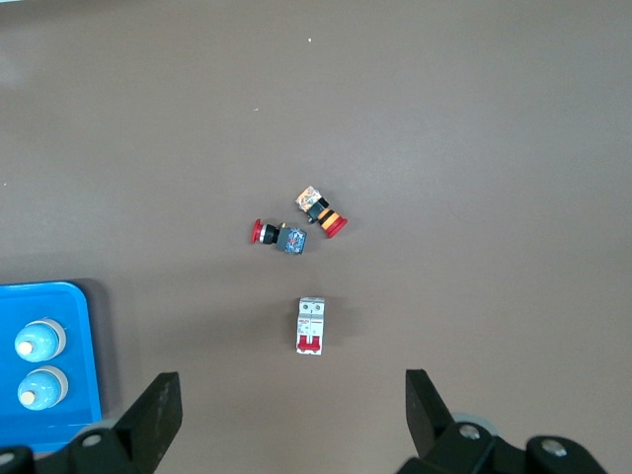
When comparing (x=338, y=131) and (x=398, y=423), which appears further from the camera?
(x=398, y=423)

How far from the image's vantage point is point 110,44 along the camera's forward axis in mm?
561

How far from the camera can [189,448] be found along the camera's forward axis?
2.019 ft

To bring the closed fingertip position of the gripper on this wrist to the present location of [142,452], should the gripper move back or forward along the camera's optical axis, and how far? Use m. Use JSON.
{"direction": "back", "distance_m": 0.047}

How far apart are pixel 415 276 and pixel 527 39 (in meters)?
0.381

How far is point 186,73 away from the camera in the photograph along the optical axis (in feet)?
1.844

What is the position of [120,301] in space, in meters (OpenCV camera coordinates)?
(-0.309, 0.099, 0.595)

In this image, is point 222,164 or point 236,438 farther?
point 236,438

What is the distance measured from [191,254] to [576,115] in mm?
611

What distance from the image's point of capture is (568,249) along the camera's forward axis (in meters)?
0.574

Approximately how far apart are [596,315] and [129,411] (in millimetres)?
676

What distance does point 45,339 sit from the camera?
56.5 cm

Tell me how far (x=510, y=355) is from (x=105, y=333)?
2.089ft

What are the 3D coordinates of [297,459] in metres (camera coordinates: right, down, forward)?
(-0.033, 0.358, 0.613)

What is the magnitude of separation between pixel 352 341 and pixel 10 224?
0.561m

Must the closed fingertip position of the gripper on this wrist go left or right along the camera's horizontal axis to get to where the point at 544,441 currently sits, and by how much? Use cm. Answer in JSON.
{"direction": "right", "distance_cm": 7.0}

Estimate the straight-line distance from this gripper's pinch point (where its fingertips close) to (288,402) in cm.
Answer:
48.6

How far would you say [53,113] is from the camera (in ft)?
1.874

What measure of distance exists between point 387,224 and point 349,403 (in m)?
0.289

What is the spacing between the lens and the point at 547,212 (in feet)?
1.870

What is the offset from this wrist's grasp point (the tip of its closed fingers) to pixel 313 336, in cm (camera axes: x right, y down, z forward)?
(0.4, 7.5, 36.3)

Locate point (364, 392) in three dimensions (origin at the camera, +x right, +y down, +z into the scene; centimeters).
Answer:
(7.4, 24.3, 60.1)

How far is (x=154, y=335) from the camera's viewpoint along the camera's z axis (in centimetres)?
59.9

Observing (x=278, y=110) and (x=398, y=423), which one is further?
(x=398, y=423)

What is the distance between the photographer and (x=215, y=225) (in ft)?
1.908
